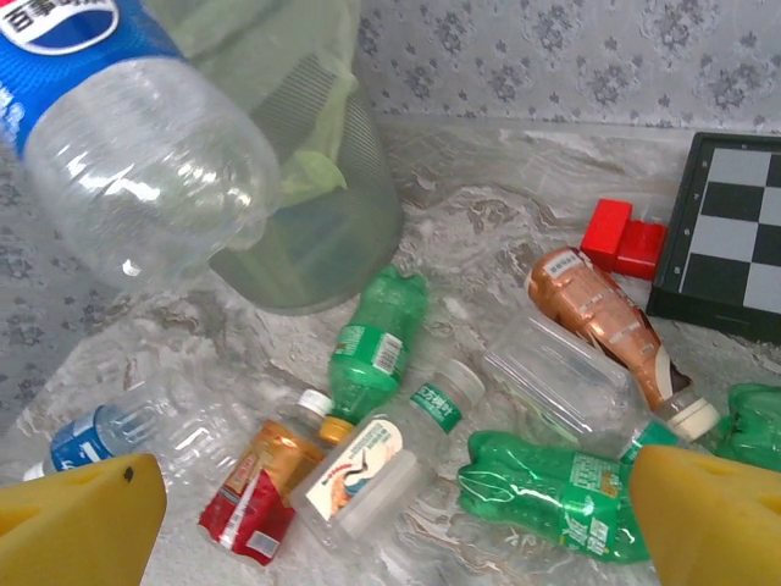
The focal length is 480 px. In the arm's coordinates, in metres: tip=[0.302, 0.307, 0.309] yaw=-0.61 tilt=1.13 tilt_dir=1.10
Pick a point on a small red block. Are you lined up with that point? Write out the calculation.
Small red block: at (627, 238)
Where the gripper would land if it went straight down: below the picture
Gap right in the picture ≈ 0.138 m
Gap up in the picture ≈ 0.264 m
Picture right, in the arm's axes = (cos(yaw), sin(yaw)) = (cos(-0.61), sin(-0.61)) = (0.820, -0.573)
Picture up, in the arm's axes = (-sin(yaw), cos(yaw)) = (0.573, 0.820)
Move = gap right × picture right + gap up × picture up = 0.138 × (0.820, -0.573) + 0.264 × (0.573, 0.820) = (0.264, 0.137) m
Target = tip + move = (0.302, 0.307) + (0.264, 0.137) = (0.566, 0.444) m
Length of the move = √(0.264² + 0.137²) = 0.297 m
Lined up (within 0.02 m)? 0.297 ≥ 0.02, so no
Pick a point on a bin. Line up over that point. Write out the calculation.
Bin: at (310, 195)
Where the gripper would land if it went straight down: below the picture
Gap right in the picture ≈ -0.103 m
Gap up in the picture ≈ 0.257 m
Picture right, in the arm's axes = (cos(yaw), sin(yaw)) = (cos(-0.61), sin(-0.61)) = (0.820, -0.573)
Picture up, in the arm's axes = (-sin(yaw), cos(yaw)) = (0.573, 0.820)
Move = gap right × picture right + gap up × picture up = -0.103 × (0.820, -0.573) + 0.257 × (0.573, 0.820) = (0.063, 0.270) m
Target = tip + move = (0.302, 0.307) + (0.063, 0.270) = (0.365, 0.577) m
Length of the move = √(0.063² + 0.270²) = 0.277 m
Lined up before the move (within 0.02 m)? 0.277 ≥ 0.02, so no
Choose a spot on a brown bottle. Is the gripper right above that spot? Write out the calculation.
Brown bottle: at (598, 318)
Where the gripper would land if it went straight down: below the picture
Gap right in the picture ≈ 0.087 m
Gap up in the picture ≈ 0.169 m
Picture right, in the arm's axes = (cos(yaw), sin(yaw)) = (cos(-0.61), sin(-0.61)) = (0.820, -0.573)
Picture up, in the arm's axes = (-sin(yaw), cos(yaw)) = (0.573, 0.820)
Move = gap right × picture right + gap up × picture up = 0.087 × (0.820, -0.573) + 0.169 × (0.573, 0.820) = (0.168, 0.089) m
Target = tip + move = (0.302, 0.307) + (0.168, 0.089) = (0.470, 0.396) m
Length of the move = √(0.168² + 0.089²) = 0.190 m
Lined up (within 0.02 m)? 0.190 ≥ 0.02, so no
